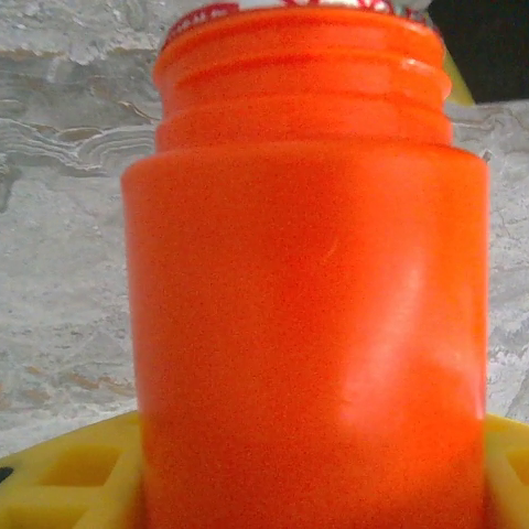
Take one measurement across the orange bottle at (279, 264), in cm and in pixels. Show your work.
True size ≈ 5.1 cm
Edge pixels: (127, 264), (487, 264)
Size in the image = 487 − 127 = 360 px
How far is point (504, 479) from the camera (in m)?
0.06
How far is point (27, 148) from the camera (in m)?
0.17
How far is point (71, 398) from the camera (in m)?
0.17
